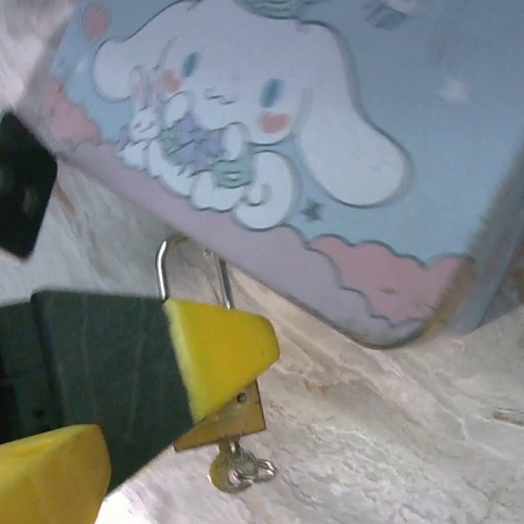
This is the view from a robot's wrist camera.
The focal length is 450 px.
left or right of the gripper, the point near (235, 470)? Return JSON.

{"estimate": "left"}

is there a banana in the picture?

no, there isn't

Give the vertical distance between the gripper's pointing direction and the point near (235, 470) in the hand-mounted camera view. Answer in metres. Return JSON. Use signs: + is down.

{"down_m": 0.032}

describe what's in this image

a gripper with yellow-tipped fingers is over a brass padlock on a marbled surface, beside a pastel case with a white long-eared cartoon character on it.

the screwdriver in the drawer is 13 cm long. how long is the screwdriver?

the screwdriver is 13 cm long.

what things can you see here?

a padlock with keys, a cartoon-decorated case, gripper fingers

